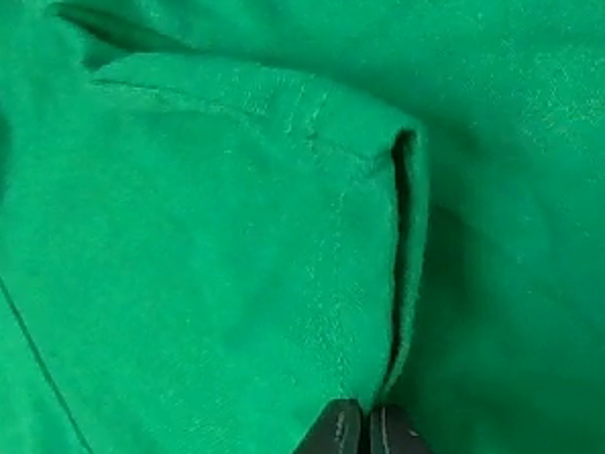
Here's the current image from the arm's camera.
Input: Which would the camera see as farther away: the spot at pixel 64,76 or the spot at pixel 500,241? Reply in plain English.
Output: The spot at pixel 64,76.
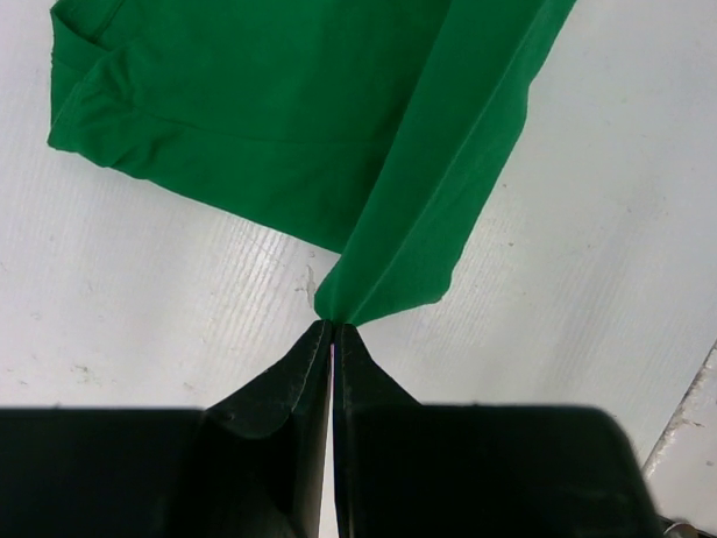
Input: Which would the camera see as farther away: the spot at pixel 619,386 or the spot at pixel 299,122? Reply in plain English.
Output: The spot at pixel 619,386.
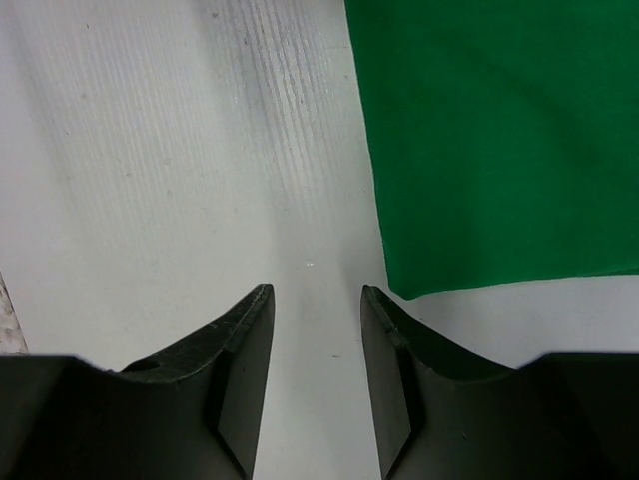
Input: Which would the camera see as farther away: the spot at pixel 587,410 or the spot at pixel 575,241? Reply in plain English.
Output: The spot at pixel 575,241.
